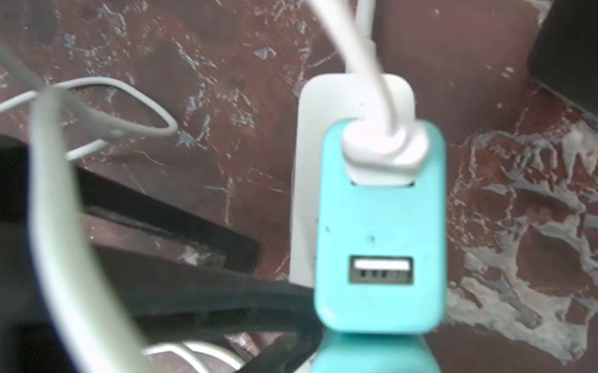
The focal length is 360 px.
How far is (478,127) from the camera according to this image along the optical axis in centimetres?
13.3

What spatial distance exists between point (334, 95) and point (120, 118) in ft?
0.361

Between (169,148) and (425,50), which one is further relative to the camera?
(169,148)

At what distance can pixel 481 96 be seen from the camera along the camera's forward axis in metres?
0.135

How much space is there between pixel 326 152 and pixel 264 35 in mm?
115

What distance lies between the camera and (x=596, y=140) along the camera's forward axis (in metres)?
0.118

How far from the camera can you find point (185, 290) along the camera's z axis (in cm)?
7.0

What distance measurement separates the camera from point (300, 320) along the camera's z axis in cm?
9.8

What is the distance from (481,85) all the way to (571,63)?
36 millimetres

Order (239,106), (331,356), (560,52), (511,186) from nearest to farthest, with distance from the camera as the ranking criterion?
(331,356) → (560,52) → (511,186) → (239,106)

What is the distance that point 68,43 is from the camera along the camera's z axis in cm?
20.5

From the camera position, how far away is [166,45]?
186 mm

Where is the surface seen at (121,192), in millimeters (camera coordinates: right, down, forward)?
(-50, 2, 117)

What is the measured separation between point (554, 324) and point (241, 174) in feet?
0.444

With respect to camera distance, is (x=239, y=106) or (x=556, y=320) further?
(x=239, y=106)

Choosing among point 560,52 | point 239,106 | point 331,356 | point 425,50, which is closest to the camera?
point 331,356

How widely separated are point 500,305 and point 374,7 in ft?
0.411

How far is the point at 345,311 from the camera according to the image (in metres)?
0.066

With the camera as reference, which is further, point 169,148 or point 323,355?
point 169,148

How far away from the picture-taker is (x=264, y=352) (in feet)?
0.329

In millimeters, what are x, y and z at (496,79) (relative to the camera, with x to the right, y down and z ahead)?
(79, -40, 135)

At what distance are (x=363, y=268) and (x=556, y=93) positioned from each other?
0.356 feet

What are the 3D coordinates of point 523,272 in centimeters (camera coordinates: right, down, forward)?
(8.3, 3.0, 11.8)
